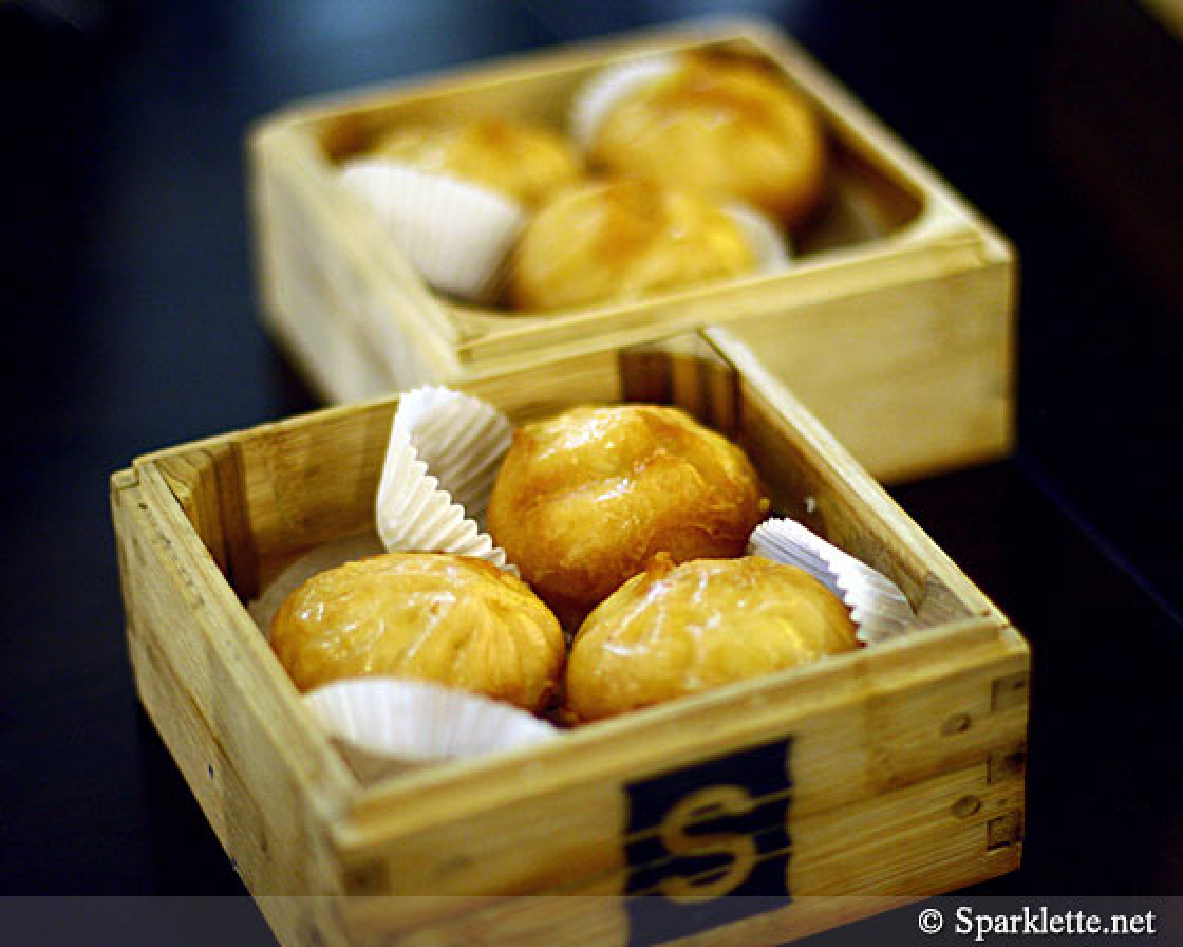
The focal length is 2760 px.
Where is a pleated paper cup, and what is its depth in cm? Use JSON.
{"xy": [417, 723], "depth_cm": 46.8}
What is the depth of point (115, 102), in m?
0.820
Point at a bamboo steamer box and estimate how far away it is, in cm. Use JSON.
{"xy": [814, 320], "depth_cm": 61.4}
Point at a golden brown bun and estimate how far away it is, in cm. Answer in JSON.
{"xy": [421, 626], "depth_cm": 49.0}
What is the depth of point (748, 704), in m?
0.458
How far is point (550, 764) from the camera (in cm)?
44.9
